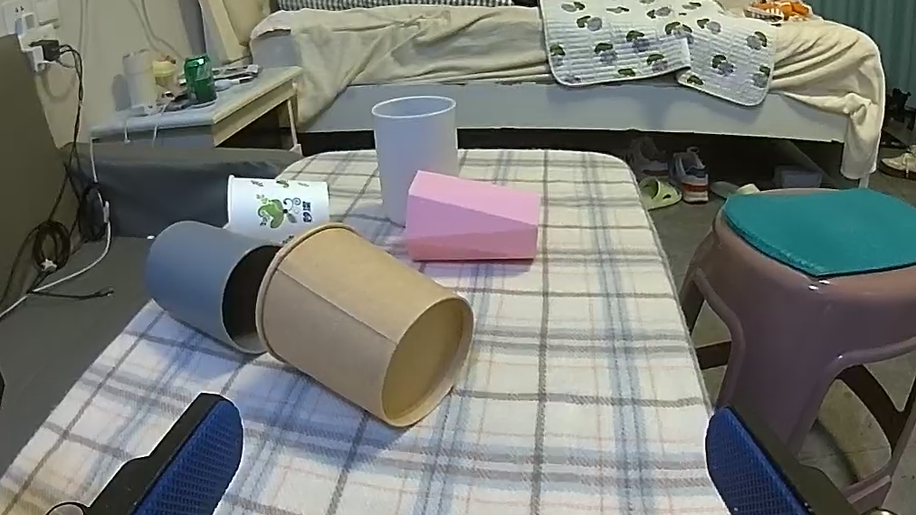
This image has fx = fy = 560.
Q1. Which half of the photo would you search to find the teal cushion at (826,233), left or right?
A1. Right.

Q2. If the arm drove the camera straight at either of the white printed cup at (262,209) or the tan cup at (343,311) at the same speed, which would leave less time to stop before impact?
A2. The tan cup.

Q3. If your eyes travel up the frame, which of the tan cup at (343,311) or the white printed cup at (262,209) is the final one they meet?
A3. The white printed cup.

